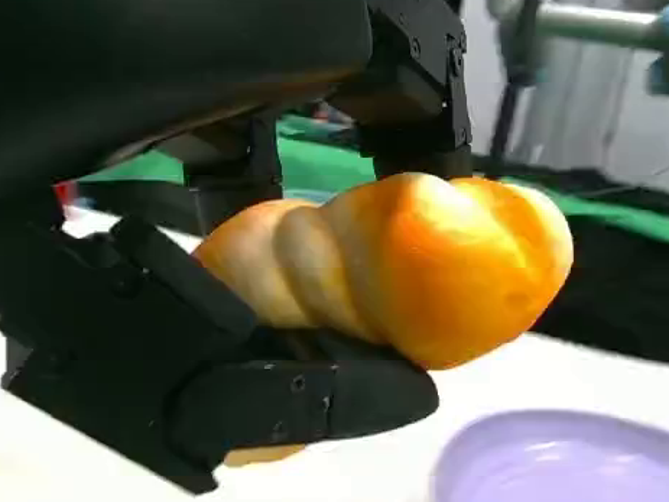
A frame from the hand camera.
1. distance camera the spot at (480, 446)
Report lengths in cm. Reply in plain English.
In this image, the depth of the spot at (480, 446) is roughly 26.9 cm.
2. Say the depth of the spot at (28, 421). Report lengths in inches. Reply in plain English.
The spot at (28, 421) appears at a camera distance of 10.5 in.
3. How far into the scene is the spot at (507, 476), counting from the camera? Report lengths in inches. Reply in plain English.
Seen from the camera, the spot at (507, 476) lies at a depth of 10.4 in.
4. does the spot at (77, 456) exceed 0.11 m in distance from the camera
yes
